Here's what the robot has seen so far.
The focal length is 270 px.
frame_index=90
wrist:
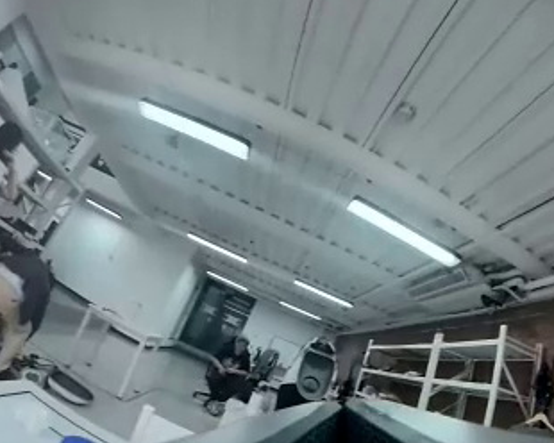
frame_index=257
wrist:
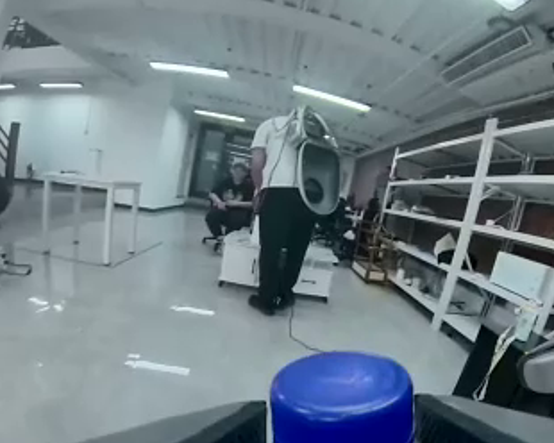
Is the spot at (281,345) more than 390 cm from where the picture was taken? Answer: No
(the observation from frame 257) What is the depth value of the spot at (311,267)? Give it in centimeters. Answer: 233
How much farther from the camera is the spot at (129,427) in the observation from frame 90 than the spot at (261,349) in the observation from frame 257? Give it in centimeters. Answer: 42
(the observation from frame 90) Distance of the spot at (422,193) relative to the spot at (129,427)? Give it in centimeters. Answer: 333
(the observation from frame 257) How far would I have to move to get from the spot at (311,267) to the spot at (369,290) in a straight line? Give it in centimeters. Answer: 115
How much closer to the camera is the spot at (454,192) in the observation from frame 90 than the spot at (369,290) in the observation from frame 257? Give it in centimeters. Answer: 97
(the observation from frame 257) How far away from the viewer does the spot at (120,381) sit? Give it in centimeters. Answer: 103
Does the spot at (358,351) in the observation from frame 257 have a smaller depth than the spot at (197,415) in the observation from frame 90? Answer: Yes
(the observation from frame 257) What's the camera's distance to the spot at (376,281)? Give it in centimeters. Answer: 344
